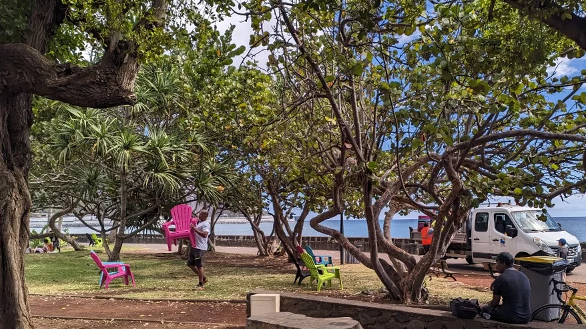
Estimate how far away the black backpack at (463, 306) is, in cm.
614.5
